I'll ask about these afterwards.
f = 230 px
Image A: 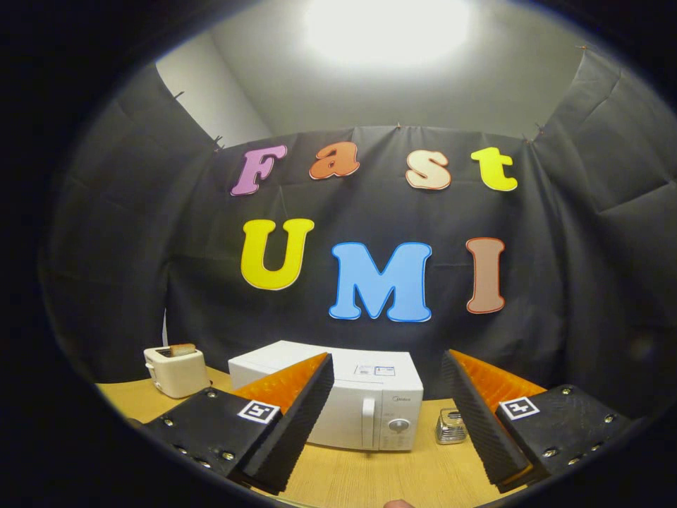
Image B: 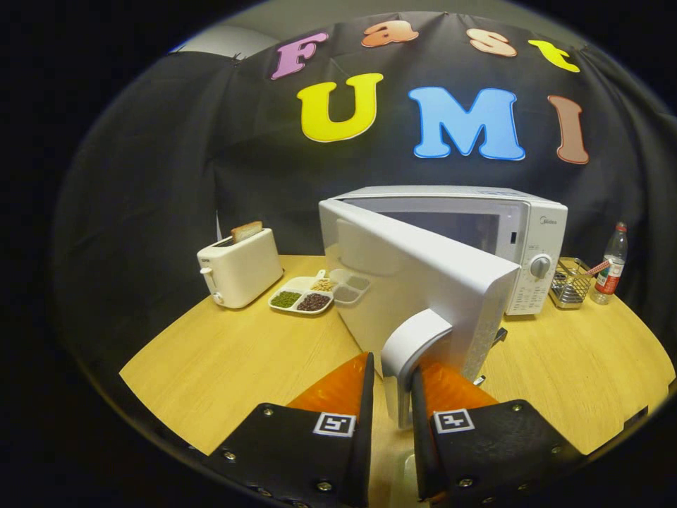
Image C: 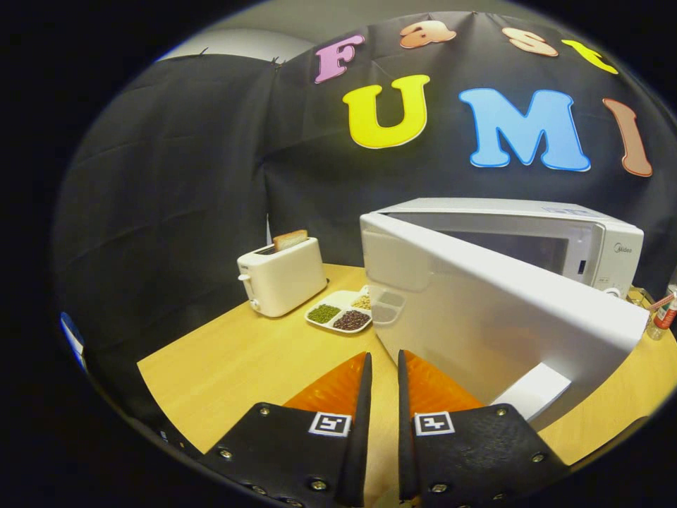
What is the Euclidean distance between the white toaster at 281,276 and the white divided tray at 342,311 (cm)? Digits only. 17.0
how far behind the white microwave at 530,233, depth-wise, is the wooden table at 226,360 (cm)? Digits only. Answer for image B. 10.5
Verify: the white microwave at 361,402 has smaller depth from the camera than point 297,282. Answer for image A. Yes
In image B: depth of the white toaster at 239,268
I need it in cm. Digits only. 52.8
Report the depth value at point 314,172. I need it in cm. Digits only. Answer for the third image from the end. 94.3
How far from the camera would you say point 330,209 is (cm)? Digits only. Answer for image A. 87.0
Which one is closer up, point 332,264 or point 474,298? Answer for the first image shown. point 474,298
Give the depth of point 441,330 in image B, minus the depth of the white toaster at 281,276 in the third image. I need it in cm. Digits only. -43.1
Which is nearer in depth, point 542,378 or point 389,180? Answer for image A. point 542,378
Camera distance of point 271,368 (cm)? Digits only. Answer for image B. 33.7
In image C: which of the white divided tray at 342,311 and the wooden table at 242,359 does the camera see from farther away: white divided tray
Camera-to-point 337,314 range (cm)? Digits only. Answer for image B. 46.3
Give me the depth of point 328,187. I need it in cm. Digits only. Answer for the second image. 76.6
